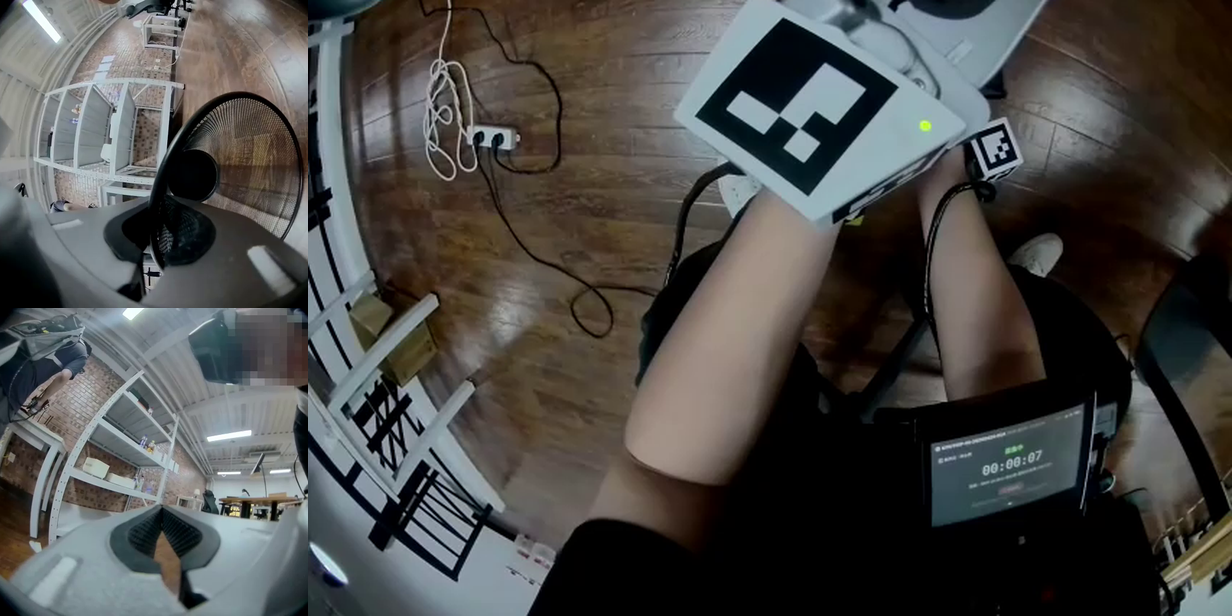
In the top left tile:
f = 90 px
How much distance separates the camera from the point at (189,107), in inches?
Around 24.4 in.
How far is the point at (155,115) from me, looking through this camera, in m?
Roughly 1.348 m from the viewpoint.
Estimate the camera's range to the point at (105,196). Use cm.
82.7 cm or so.
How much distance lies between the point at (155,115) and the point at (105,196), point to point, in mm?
It comes to 1260 mm.
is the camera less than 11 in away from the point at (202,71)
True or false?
false
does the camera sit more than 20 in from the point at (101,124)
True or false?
true
